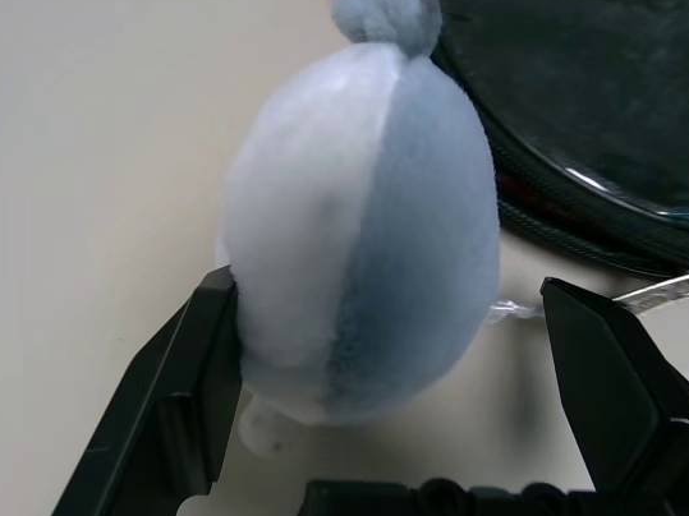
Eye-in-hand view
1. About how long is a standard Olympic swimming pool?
A standard Olympic swimming pool is 50 metres long.
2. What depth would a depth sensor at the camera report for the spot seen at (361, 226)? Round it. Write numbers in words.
Nine centimetres.
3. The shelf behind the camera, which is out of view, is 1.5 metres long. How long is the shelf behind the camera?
The shelf behind the camera is 1.5 metres long.
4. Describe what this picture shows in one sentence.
A black gripper is positioned around a soft white and grey-blue stuffed toy on a pale surface, with a shiny black object beside it.
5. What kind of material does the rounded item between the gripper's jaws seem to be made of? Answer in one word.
Plush
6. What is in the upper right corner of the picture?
It is a shiny black object with a rounded edge, which looks like a case.
